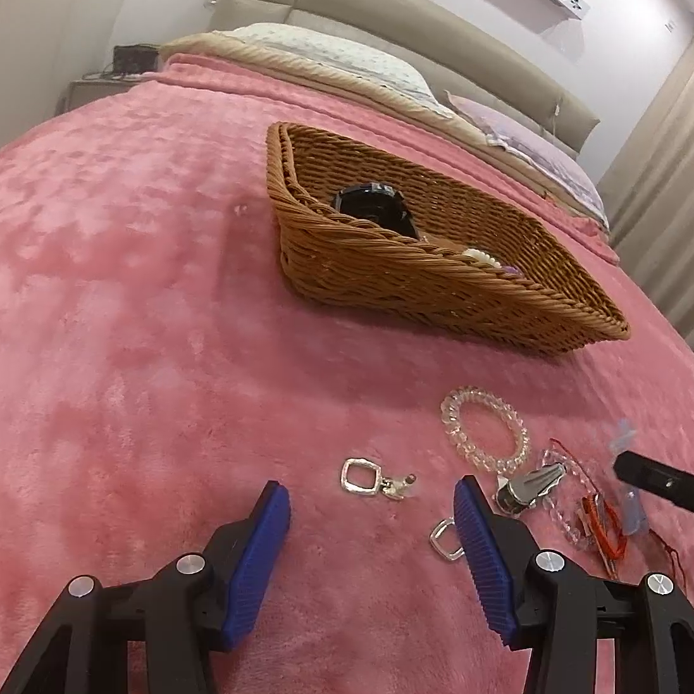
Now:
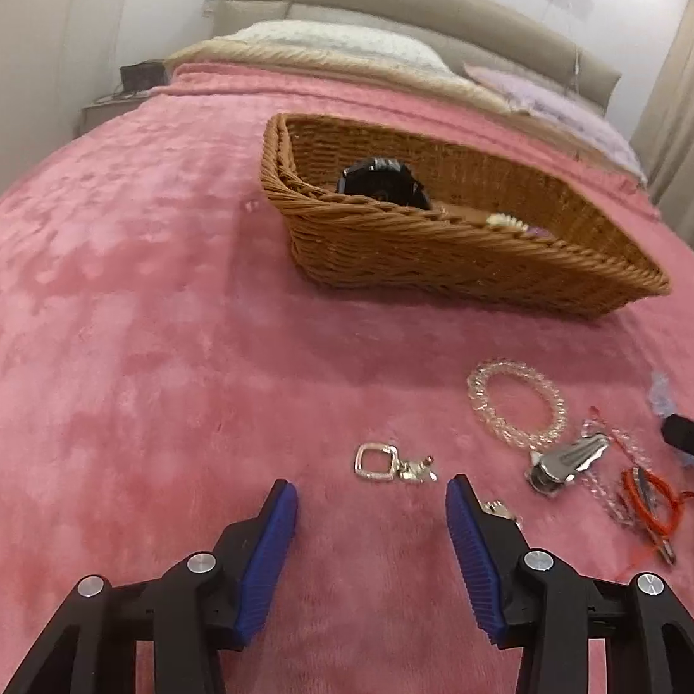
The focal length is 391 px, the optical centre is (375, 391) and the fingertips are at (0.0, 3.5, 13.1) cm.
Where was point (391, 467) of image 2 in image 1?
[375, 483]
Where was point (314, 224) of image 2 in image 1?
[316, 241]
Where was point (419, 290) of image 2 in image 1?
[398, 315]
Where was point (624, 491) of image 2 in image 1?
[584, 515]
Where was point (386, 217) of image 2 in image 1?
[387, 244]
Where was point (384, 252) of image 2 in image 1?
[375, 276]
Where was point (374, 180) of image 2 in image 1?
[367, 203]
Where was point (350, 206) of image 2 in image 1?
[356, 228]
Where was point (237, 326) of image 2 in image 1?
[227, 332]
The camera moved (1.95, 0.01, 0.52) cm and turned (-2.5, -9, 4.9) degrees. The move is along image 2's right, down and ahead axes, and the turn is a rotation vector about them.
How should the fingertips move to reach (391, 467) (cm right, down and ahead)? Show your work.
Match in image 1: (375, 483)
Lens distortion: small
Without the rotation = (375, 483) rotated by (2.5, 9, -4.9) degrees = (444, 463)
Disparity in x = 444 − 391 = 53 px
Pixels from centre = 444 − 375 = 69 px
Depth = (focal length × move right − pixels from centre × move ahead) ÷ disparity = (391 × 1.95 − 69 × 0.52) ÷ 53 = (762.45 − 35.88) ÷ 53 = 726.57 ÷ 53 = 13.7 cm
Right of the camera = (x − centre x) × depth ÷ focal length = (391 − 375) × 13.7 ÷ 391 = 0.6 cm
Down from the camera = (y − centre y) × depth ÷ focal length = (467 − 391) × 13.7 ÷ 391 = 2.7 cm
From the fingertips = (right, down, depth) − fingertips = (0.6, 2.7, 13.7) − (0.0, 3.5, 13.1) = (0.6, -0.8, 0.6) cm
Between the fingers? maybe
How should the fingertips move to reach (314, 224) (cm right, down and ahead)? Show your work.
Match in image 1: (316, 241)
Lens distortion: small
Without the rotation = (316, 241) rotated by (2.5, 9, -4.9) degrees = (364, 226)
Disparity in x = 364 − 314 = 50 px
Pixels from centre = 364 − 375 = -11 px
Depth = (focal length × move right − pixels from centre × move ahead) ÷ disparity = (391 × 1.95 − (-11) × 0.52) ÷ 50 = (762.45 − (-5.72)) ÷ 50 = 768.17 ÷ 50 = 15.4 cm
Right of the camera ≈ -2.6 cm
Down from the camera ≈ -7.1 cm
From the fingertips = (right, down, depth) − fingertips = (-2.6, -7.1, 15.4) − (0.0, 3.5, 13.1) = (-2.6, -10.6, 2.3) cm
Between the fingers? no
